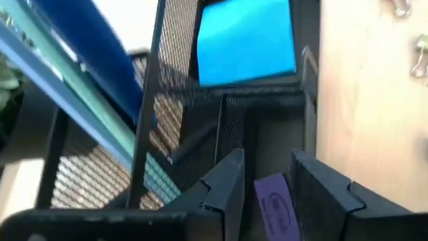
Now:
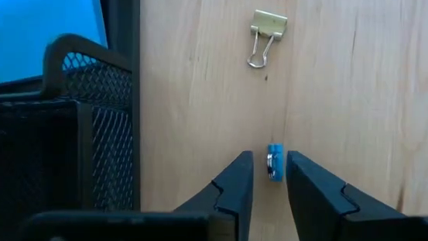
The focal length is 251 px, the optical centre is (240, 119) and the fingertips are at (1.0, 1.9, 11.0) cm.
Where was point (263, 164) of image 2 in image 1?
[427, 151]
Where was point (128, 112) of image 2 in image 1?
[313, 106]
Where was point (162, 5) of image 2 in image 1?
[337, 30]
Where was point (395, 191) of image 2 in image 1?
out of view
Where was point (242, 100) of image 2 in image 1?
[406, 101]
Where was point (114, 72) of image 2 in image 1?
[310, 76]
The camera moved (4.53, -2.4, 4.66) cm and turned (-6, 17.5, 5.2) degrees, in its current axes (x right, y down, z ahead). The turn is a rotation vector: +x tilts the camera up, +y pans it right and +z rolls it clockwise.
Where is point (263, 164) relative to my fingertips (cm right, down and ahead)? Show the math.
Same point in image 1: (427, 151)
Lens distortion: small
Without the rotation = (427, 151) rotated by (6, -17.5, -5.2) degrees = (328, 110)
Disparity in x = 328 - 263 = 65 px
Pixels from centre = 328 - 240 = 88 px
Depth = (focal length * move right - pixels from centre * move ahead) / disparity = (251 * 4.53 - 88 * 4.66) / 65 = (1137.03 - 410.08) / 65 = 726.95 / 65 = 11.2 cm
Right of the camera = (x - centre x) * depth / focal length = (263 - 240) * 11.2 / 251 = 1.0 cm
Down from the camera = (y - centre y) * depth / focal length = (164 - 119) * 11.2 / 251 = 2.0 cm
From the fingertips = (right, down, depth) - fingertips = (1.0, 2.0, 11.2) - (1.0, 1.9, 11.0) = (0.0, 0.1, 0.2) cm
Between the fingers? yes
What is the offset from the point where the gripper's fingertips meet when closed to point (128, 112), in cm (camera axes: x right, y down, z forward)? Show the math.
Same point in image 1: (313, 106)
Lens distortion: small
Without the rotation = (313, 106) rotated by (6, -17.5, -5.2) degrees = (232, 77)
Disparity in x = 232 - 128 = 104 px
Pixels from centre = 232 - 240 = -8 px
Depth = (focal length * move right - pixels from centre * move ahead) / disparity = (251 * 4.53 - (-8) * 4.66) / 104 = (1137.03 - (-37.28)) / 104 = 1174.31 / 104 = 11.3 cm
Right of the camera = (x - centre x) * depth / focal length = (128 - 240) * 11.3 / 251 = -5.0 cm
Down from the camera = (y - centre y) * depth / focal length = (112 - 119) * 11.3 / 251 = -0.3 cm
From the fingertips = (right, down, depth) - fingertips = (-5.0, -0.3, 11.3) - (1.0, 1.9, 11.0) = (-6.0, -2.2, 0.3) cm
Between the fingers? no
